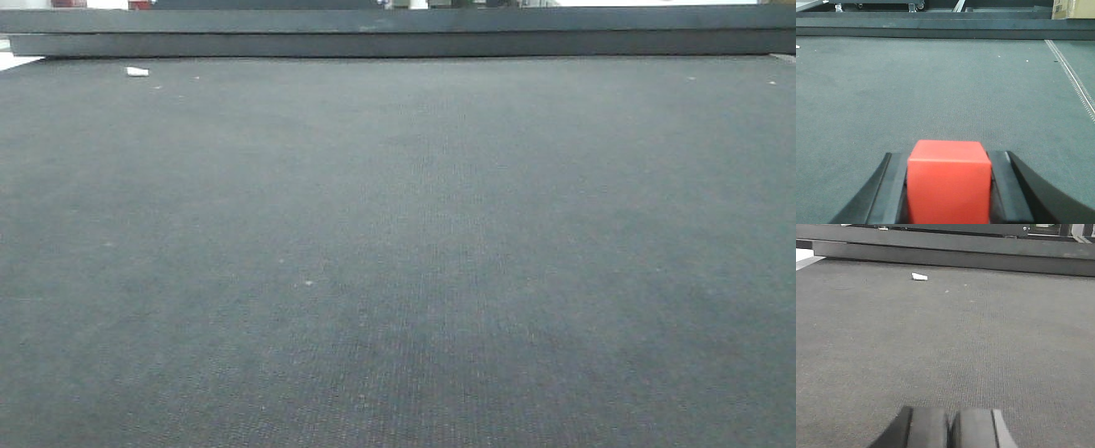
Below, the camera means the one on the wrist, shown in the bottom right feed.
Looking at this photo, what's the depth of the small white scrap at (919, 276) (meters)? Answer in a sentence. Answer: From the viewpoint of this photo, the small white scrap at (919, 276) is 0.878m away.
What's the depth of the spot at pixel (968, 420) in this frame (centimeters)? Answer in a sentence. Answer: Seen from the camera, the spot at pixel (968, 420) lies at a depth of 10.7cm.
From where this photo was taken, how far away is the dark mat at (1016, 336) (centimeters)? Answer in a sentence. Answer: Measured from the camera, the dark mat at (1016, 336) is 58.6cm away.
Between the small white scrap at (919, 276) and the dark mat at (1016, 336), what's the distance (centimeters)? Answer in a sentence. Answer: Measured point to point, the small white scrap at (919, 276) and the dark mat at (1016, 336) are 35.8cm apart.
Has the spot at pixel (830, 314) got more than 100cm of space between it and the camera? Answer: Nope.
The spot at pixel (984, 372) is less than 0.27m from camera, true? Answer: Nope.
